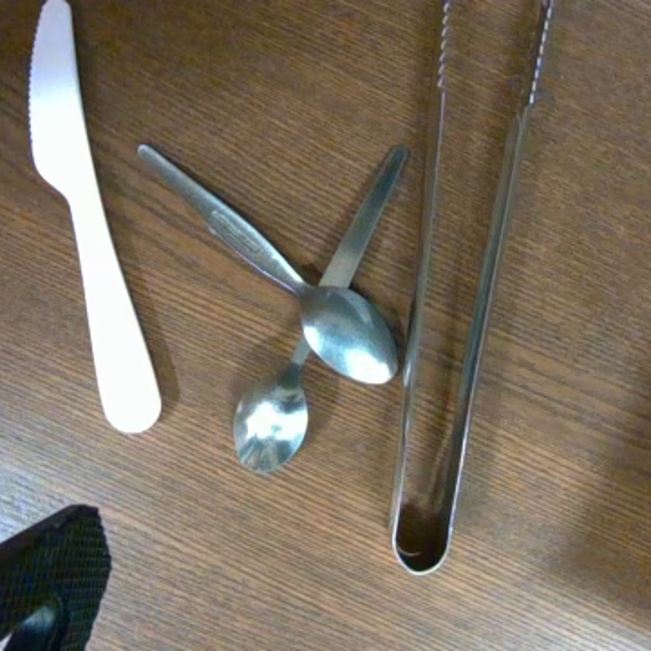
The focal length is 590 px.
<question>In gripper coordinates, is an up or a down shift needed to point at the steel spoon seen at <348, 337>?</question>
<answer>Down.</answer>
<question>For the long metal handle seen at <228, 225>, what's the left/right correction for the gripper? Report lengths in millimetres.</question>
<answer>Left by 62 mm.</answer>
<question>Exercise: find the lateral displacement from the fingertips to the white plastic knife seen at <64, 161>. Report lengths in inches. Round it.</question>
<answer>Left by 5 in.</answer>
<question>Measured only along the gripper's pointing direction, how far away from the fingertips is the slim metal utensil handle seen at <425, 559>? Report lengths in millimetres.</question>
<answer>96 mm.</answer>
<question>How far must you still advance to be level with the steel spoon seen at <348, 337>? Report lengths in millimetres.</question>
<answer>126 mm.</answer>
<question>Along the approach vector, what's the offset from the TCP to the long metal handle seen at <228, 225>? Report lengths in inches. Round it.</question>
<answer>6 in.</answer>
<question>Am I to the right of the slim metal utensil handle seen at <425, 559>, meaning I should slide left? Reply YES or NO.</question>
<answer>NO.</answer>
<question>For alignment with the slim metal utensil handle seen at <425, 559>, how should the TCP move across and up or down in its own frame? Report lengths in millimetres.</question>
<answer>Right by 15 mm, down by 111 mm.</answer>
